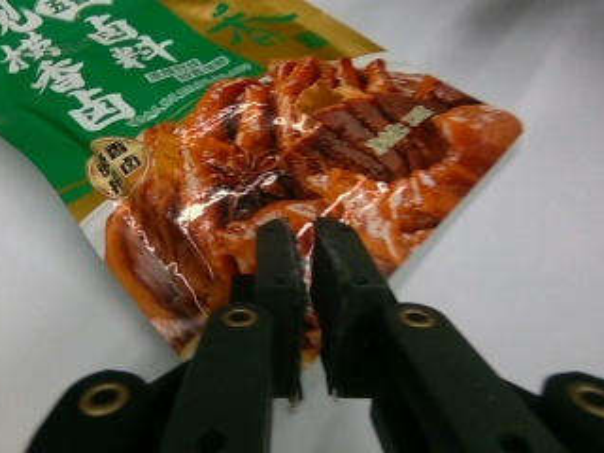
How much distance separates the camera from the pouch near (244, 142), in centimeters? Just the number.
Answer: 15.0
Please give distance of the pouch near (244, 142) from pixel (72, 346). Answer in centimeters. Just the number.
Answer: 8.9
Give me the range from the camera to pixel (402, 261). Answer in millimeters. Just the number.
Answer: 139
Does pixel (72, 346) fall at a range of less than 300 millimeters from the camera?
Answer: Yes
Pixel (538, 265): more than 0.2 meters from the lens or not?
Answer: No
